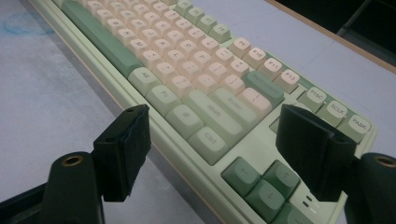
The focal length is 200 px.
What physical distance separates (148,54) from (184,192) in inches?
4.45

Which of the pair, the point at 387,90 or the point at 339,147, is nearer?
the point at 339,147

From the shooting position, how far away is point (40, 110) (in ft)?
0.488

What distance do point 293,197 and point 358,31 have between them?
5.331ft

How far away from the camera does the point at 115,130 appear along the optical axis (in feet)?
0.239

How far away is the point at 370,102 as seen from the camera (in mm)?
257

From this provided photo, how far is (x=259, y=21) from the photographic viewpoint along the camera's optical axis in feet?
1.115

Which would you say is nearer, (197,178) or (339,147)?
(339,147)

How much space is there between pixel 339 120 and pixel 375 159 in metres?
0.113

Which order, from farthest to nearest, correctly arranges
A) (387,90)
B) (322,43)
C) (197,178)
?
(322,43) > (387,90) > (197,178)

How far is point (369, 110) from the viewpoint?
245 millimetres

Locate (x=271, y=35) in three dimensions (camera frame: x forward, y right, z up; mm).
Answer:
(317, 116, 121)

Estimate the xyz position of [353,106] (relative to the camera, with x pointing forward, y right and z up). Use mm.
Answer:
(244, 189, 7)

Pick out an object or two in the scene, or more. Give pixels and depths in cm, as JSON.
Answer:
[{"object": "green arrow keys", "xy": [260, 184], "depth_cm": 12.0}]

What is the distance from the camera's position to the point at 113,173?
68mm

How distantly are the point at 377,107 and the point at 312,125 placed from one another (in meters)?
0.254

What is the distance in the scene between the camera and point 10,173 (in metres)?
0.119

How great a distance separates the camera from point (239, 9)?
1.163 ft
